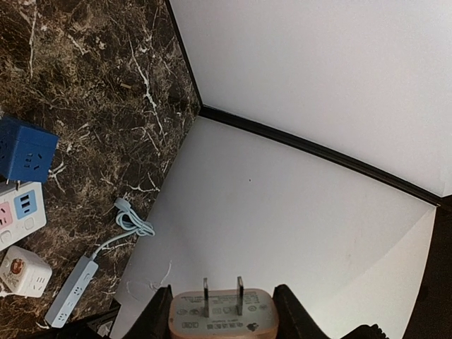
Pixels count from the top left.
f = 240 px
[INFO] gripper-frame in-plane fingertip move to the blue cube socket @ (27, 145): left by 20.5 cm / up by 3.1 cm
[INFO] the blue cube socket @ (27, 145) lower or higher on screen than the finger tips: higher
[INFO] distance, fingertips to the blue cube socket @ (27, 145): 24.3 cm
